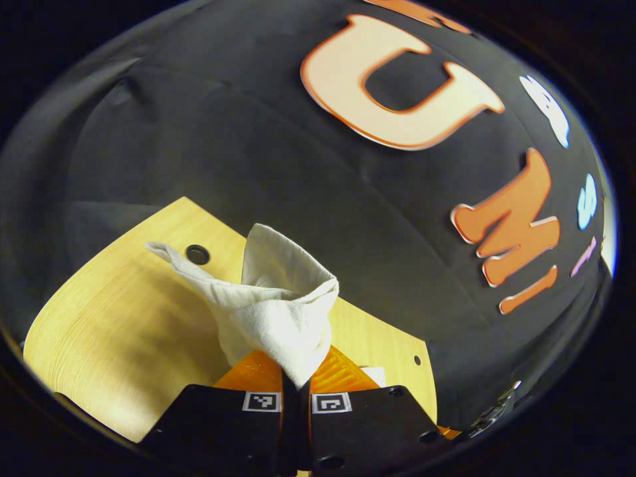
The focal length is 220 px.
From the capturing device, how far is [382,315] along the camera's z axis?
2.164 feet

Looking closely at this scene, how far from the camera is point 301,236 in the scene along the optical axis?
19.84 inches

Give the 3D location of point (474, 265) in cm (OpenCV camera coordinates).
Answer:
(42.2, 8.0, 45.2)

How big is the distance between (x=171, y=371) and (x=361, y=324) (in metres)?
0.566

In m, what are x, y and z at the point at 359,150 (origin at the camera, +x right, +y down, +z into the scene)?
(0.076, -0.176, 0.340)

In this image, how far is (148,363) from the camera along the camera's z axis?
0.595 ft

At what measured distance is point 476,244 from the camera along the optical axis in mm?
411

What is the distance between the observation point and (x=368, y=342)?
576 mm

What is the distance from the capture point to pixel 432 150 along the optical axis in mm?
312

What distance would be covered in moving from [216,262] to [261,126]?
347 mm

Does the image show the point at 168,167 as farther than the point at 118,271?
Yes

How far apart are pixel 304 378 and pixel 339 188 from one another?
0.372m

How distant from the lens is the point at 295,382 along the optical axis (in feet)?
0.253

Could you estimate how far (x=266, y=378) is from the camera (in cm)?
7.9

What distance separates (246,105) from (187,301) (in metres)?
0.432

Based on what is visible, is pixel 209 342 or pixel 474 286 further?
pixel 474 286

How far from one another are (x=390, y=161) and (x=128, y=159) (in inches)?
22.17

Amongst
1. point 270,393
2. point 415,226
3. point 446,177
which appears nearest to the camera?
point 270,393

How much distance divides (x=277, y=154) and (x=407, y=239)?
0.338 m

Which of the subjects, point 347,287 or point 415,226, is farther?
point 347,287

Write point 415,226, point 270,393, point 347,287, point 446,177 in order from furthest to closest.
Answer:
point 347,287 > point 415,226 > point 446,177 > point 270,393

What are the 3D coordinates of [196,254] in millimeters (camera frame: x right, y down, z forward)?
(-272, 41, 418)

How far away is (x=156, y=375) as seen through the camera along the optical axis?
0.175m
